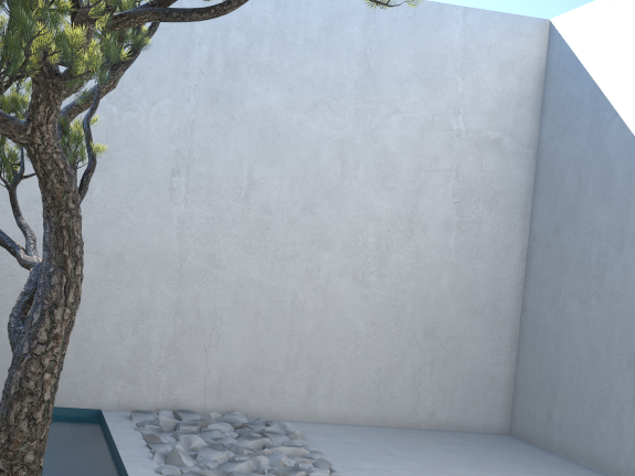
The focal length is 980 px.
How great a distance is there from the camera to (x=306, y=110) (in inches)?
243

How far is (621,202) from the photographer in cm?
566

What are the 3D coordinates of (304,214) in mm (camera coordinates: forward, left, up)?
(6170, 86, 145)

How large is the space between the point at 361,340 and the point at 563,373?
1237 mm

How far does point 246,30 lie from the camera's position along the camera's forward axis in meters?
6.06

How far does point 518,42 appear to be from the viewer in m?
6.59

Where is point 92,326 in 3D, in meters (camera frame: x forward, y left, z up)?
(5.79, 1.36, -0.53)

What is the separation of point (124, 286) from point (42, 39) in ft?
12.6

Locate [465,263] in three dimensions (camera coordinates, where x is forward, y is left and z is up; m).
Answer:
(6.49, -0.96, -0.17)

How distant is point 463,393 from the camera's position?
21.3 feet

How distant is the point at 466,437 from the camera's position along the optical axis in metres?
6.23

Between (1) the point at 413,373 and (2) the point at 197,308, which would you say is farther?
(1) the point at 413,373

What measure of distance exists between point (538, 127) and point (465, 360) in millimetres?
1612

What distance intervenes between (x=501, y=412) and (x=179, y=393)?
2.16 m

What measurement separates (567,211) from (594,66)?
2.89ft

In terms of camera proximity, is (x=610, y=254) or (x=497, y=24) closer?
(x=610, y=254)

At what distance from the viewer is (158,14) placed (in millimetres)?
2373

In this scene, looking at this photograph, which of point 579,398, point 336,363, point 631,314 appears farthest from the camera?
point 336,363

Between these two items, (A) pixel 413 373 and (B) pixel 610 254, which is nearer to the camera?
(B) pixel 610 254

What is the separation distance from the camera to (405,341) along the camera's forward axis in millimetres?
6370

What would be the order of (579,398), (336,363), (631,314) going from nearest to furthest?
(631,314) < (579,398) < (336,363)

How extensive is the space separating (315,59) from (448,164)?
1.11 meters

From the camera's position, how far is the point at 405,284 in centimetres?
637
